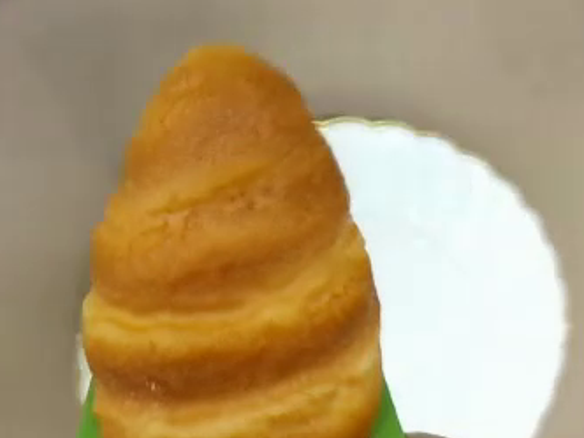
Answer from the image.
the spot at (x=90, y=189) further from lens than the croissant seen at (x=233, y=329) Yes.
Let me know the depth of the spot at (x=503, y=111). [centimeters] 28 centimeters.
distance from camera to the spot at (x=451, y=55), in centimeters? 27 centimeters.
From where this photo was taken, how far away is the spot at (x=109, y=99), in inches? 10 inches.
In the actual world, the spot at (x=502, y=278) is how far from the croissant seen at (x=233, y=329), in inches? 8 inches.
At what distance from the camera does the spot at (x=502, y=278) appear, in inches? 11 inches.
